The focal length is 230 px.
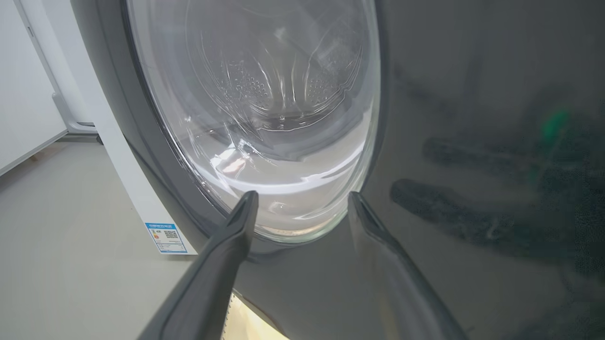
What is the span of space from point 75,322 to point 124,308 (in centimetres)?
9.2

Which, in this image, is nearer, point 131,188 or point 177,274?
point 131,188

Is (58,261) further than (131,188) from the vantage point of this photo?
Yes

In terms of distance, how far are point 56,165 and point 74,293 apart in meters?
0.678

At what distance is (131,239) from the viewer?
61.0 centimetres

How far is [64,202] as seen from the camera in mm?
712

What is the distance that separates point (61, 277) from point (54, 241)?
14.3cm

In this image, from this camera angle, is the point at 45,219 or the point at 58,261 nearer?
the point at 58,261

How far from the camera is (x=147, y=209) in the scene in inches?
18.20

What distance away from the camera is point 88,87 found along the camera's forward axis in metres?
0.321

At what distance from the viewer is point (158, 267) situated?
0.545m

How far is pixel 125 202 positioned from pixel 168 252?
316mm

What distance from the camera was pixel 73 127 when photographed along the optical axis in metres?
0.989

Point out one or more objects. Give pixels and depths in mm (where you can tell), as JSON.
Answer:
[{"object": "white wall panel", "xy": [28, 94]}, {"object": "blue sticker", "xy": [166, 237], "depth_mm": 511}, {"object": "glass", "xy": [274, 118]}]

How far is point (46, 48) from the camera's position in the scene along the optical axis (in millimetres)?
826

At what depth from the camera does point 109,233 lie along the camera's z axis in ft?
2.047

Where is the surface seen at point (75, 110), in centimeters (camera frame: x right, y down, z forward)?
(-99.2, -23.7, 97.8)

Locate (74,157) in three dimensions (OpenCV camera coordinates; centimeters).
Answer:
(-94.8, -2.9, 93.3)
